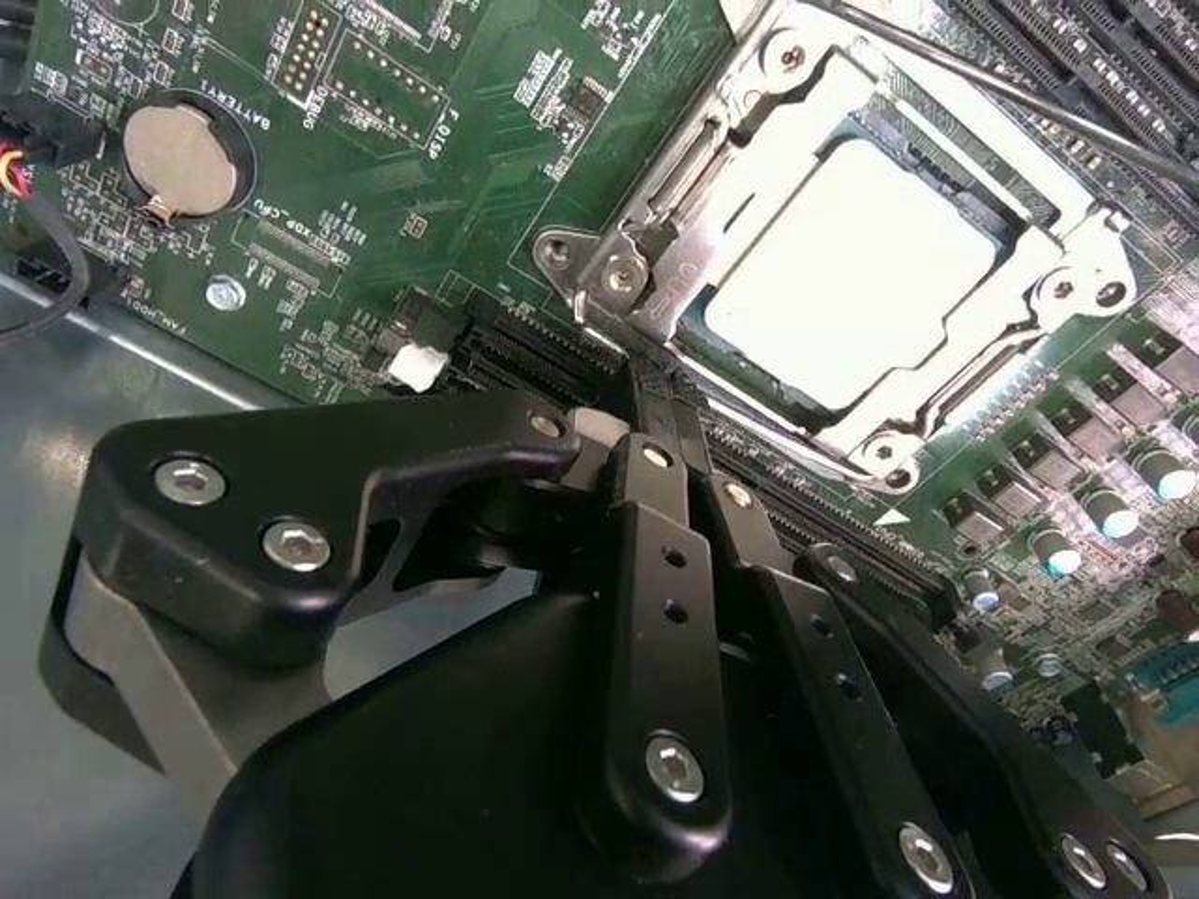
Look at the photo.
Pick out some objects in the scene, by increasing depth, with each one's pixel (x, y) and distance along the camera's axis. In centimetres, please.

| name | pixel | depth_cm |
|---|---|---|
| silver screw | [669, 763] | 6.3 |
| silver screw | [918, 849] | 6.5 |
| silver screw | [298, 547] | 7.0 |
| silver screw | [186, 482] | 7.1 |
| silver screw | [1076, 854] | 7.7 |
| silver screw | [1123, 862] | 8.0 |
| silver screw | [557, 257] | 14.7 |
| silver screw | [225, 294] | 15.1 |
| cylindrical capacitor | [1162, 471] | 16.0 |
| cylindrical capacitor | [1113, 517] | 16.6 |
| cylindrical capacitor | [1055, 553] | 17.2 |
| cylindrical capacitor | [978, 587] | 18.3 |
| cylindrical capacitor | [1171, 605] | 18.7 |
| cylindrical capacitor | [993, 671] | 19.8 |
| silver screw | [1048, 665] | 20.3 |

